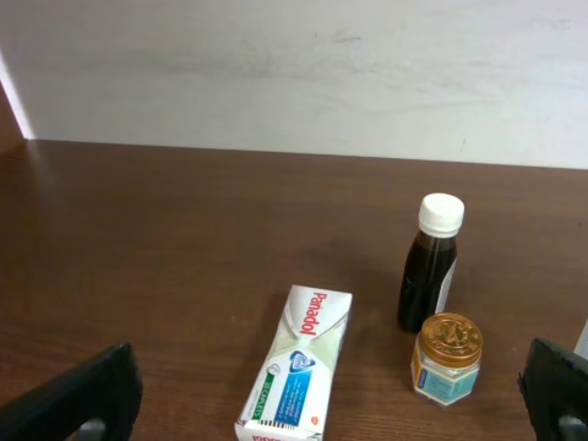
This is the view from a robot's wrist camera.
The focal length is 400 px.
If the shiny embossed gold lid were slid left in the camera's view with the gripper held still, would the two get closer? yes
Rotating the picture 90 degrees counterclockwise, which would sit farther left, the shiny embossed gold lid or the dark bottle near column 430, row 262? the dark bottle
